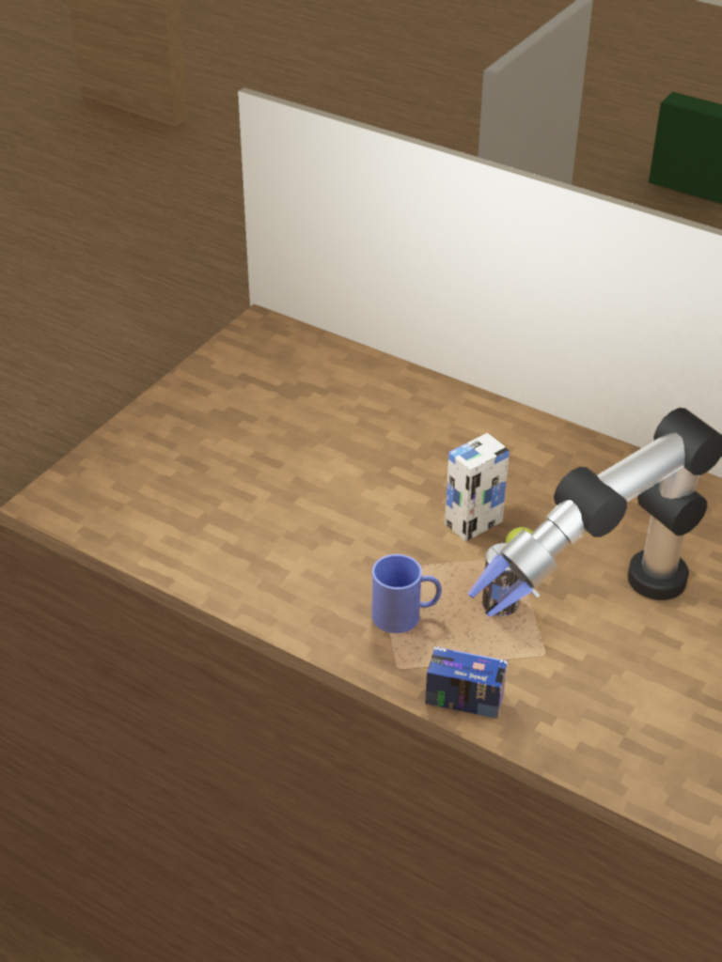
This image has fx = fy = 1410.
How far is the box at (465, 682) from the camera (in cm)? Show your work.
Actual span ≈ 12.6 cm
Opposite edges: (427, 674), (504, 690)
Span in the image = √((504 - 427)² + (690 - 674)²) = 79 px
Distance from the camera = focal length · actual span / span in the image = 1410 · 12.6 / 79 = 224.9 cm
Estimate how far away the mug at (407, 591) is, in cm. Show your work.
Actual span ≈ 12.9 cm
Opposite edges: (407, 556), (407, 630)
Span in the image = 630 - 556 = 74 px
Distance from the camera = focal length · actual span / span in the image = 1410 · 12.9 / 74 = 245.8 cm
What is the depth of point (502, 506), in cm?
265.0
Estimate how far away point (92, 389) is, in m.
4.121
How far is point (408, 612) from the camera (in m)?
2.432
